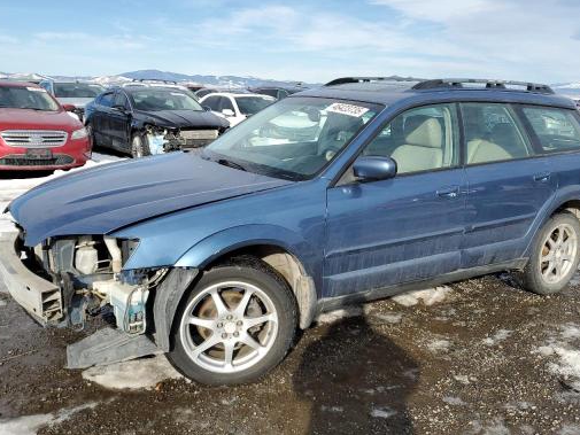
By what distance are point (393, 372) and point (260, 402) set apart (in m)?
0.89

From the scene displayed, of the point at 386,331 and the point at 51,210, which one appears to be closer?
the point at 51,210

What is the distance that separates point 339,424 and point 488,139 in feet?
8.31

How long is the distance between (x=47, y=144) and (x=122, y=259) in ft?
22.2

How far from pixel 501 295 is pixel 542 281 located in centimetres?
36

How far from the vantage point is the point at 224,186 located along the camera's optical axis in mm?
3512

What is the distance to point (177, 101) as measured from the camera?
483 inches

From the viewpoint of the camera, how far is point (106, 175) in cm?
405

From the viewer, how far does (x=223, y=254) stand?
3174mm

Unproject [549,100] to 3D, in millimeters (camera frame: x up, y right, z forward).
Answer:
(1013, 2248, 5080)

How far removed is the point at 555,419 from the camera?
122 inches

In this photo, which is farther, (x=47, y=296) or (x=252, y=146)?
(x=252, y=146)

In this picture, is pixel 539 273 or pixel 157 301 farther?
pixel 539 273

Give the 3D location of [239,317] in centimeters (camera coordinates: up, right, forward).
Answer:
(-57, -29, 332)

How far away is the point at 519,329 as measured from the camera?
4.34 meters

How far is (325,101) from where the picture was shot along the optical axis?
4.42 metres

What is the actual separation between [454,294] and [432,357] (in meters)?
1.34

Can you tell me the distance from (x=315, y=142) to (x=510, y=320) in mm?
2085

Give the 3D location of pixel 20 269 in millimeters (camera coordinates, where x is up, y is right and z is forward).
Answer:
(-294, -1527, 3360)

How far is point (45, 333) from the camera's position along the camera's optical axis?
3.99 meters

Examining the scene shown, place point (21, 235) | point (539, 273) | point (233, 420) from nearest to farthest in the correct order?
point (233, 420)
point (21, 235)
point (539, 273)

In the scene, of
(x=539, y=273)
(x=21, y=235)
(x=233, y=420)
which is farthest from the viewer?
(x=539, y=273)

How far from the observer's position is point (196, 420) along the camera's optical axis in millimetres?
3005
